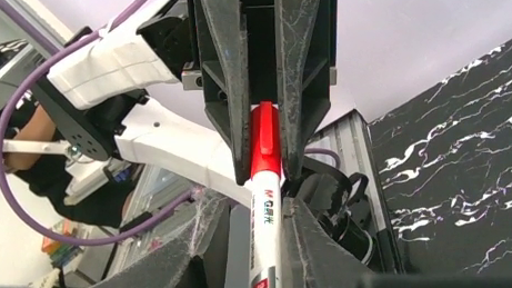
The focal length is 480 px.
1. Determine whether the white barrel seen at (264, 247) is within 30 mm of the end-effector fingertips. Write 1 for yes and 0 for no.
1
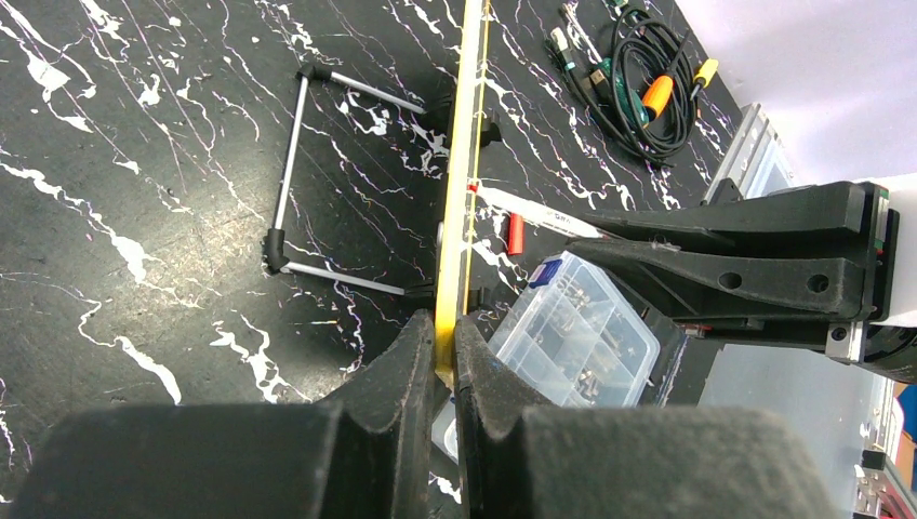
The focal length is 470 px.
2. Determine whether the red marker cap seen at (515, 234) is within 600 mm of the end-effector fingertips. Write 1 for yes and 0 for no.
1
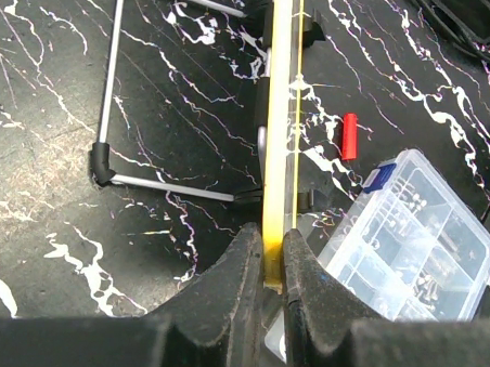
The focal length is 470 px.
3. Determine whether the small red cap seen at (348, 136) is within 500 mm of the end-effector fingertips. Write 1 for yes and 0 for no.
1
